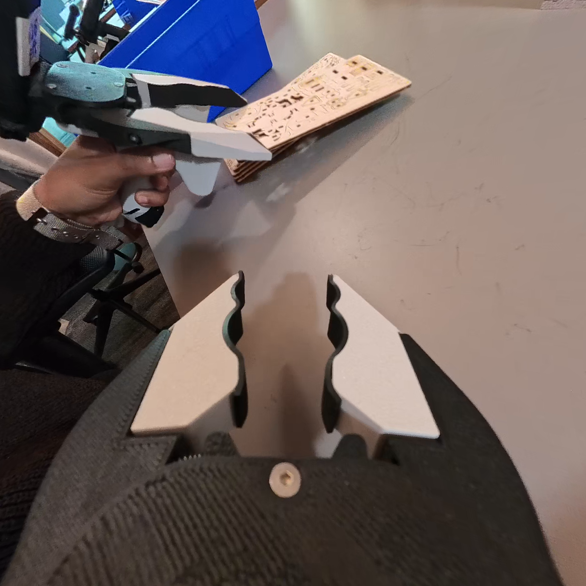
Camera-to-spot at x=20, y=516 range in centimeters? 14.3
What's the range from the camera to the top sheet seen at x=313, y=100 in centimeters? 25.7
The spot at x=481, y=323 or the spot at x=107, y=196: which one is nearer the camera? spot at x=481, y=323
Check: the blue bin seen at x=194, y=43 nearer than 80 cm to camera? (yes/no) Yes.
How far is the spot at x=531, y=492 from me, looking through this camera in centimeters? 10.4
